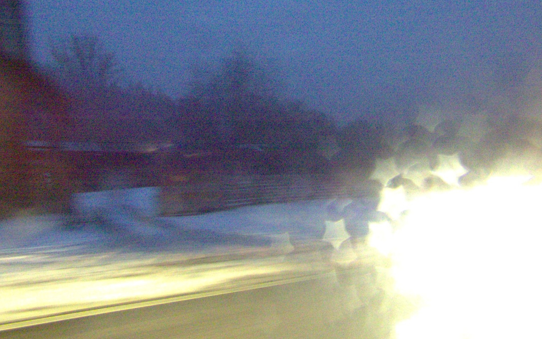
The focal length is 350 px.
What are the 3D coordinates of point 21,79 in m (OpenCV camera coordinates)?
(-8.83, -3.06, 12.71)

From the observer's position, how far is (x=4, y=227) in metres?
8.41

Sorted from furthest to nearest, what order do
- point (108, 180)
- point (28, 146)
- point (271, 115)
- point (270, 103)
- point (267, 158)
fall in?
1. point (108, 180)
2. point (271, 115)
3. point (267, 158)
4. point (270, 103)
5. point (28, 146)

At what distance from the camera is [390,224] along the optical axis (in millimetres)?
9470

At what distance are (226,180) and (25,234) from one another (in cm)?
955

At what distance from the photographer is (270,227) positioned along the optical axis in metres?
9.24

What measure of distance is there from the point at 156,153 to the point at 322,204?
44854 millimetres

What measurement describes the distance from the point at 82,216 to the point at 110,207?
150 inches

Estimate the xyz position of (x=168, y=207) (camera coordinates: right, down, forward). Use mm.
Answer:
(-4439, 1586, 15351)

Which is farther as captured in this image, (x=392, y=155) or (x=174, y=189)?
(x=392, y=155)

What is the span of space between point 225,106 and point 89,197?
1464 cm

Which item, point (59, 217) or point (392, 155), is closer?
point (59, 217)

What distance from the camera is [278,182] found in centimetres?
1816

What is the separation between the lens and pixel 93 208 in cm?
1796

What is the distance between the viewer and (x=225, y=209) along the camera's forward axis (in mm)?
15476

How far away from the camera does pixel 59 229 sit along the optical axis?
8.67 meters

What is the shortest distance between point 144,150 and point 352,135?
34.9 meters

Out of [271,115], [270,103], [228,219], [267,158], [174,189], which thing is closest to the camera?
[228,219]

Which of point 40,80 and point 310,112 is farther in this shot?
point 310,112

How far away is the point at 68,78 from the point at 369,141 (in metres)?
21.0

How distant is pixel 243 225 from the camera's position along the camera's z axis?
1017 cm

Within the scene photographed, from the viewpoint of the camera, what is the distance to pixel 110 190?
118 ft

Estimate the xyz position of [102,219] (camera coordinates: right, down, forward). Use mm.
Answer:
(-6432, 1842, 13563)
